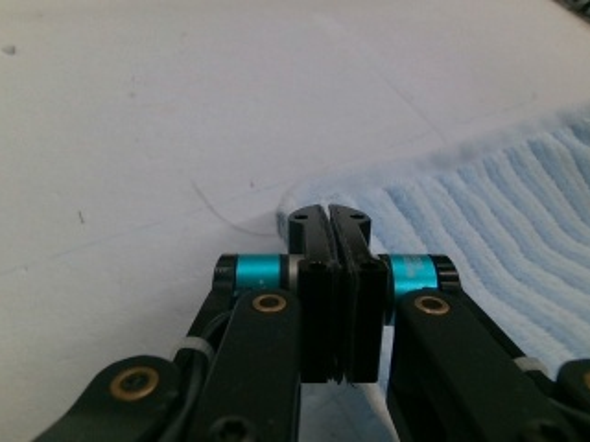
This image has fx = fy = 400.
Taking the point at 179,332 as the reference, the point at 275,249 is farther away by 0.03 meters.
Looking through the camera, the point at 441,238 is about 0.18 meters away.
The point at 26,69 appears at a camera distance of 0.17 meters.
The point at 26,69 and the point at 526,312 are 0.24 meters apart.
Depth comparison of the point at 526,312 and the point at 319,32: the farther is the point at 319,32.
